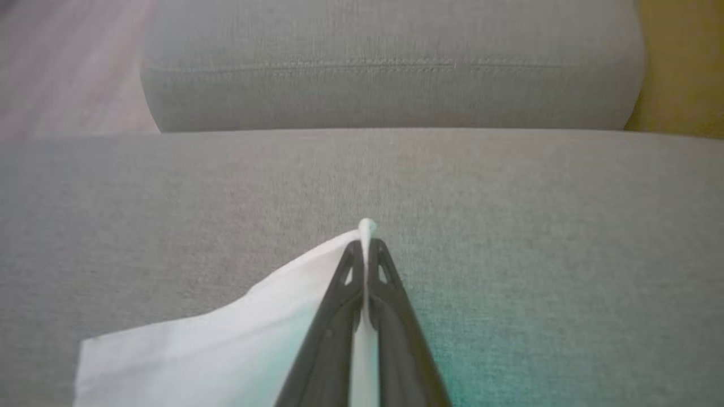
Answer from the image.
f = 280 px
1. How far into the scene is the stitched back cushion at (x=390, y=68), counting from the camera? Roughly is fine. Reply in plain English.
Measured from the camera, the stitched back cushion at (x=390, y=68) is 0.25 m away.
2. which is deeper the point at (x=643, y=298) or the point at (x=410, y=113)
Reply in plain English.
For the point at (x=643, y=298) versus the point at (x=410, y=113), the deeper object is the point at (x=410, y=113).
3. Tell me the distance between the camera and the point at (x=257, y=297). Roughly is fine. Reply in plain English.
The point at (x=257, y=297) is at a depth of 0.13 m.
